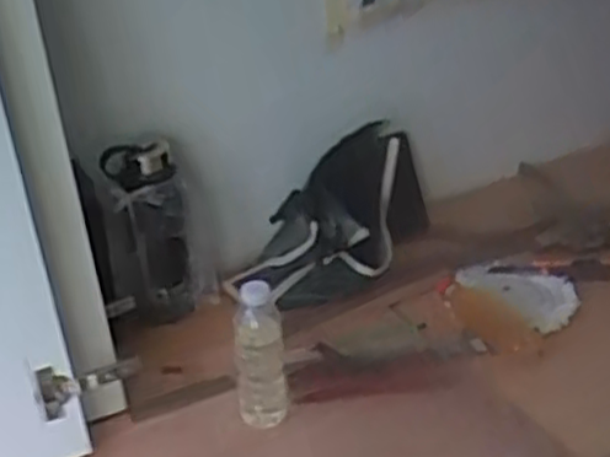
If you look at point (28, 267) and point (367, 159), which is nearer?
point (28, 267)

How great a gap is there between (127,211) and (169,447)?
304mm

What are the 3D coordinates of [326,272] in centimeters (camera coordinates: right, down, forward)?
(2.9, 5.9, 125.7)

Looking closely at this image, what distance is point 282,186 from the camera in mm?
1509

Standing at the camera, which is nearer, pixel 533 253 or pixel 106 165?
pixel 106 165

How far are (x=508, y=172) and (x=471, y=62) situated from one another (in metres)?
0.189

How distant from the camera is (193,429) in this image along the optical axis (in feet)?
3.588

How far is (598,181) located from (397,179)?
1.284 ft

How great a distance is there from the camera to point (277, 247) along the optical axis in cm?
128.3

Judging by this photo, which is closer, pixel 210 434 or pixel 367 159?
pixel 210 434

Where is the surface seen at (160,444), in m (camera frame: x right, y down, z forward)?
(-0.168, 0.251, 1.076)

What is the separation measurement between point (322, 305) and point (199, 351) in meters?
0.178

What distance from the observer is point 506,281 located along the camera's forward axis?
1.326 meters

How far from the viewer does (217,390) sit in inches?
46.13

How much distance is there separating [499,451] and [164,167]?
52.5cm

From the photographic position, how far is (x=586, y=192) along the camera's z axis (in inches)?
59.69

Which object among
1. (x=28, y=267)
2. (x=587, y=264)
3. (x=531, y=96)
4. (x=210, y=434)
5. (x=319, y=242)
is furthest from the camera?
(x=531, y=96)

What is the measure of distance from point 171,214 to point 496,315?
449 mm

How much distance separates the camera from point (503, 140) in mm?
1510

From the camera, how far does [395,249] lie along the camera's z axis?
1322mm

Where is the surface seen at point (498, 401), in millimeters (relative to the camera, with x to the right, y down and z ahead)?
(229, 204, 1111)

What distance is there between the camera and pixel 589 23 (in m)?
1.561

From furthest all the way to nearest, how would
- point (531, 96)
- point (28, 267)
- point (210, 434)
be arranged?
point (531, 96)
point (210, 434)
point (28, 267)
